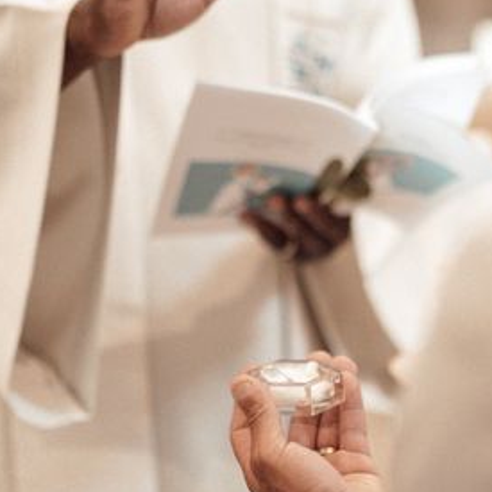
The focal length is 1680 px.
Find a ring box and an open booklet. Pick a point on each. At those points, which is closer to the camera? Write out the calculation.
Ring box: at (301, 385), depth ≈ 114.3 cm
Open booklet: at (328, 147), depth ≈ 147.8 cm
Compare the depths: 114.3 < 147.8
Answer: ring box
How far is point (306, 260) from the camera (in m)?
1.65
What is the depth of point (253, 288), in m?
1.60
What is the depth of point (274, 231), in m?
1.60
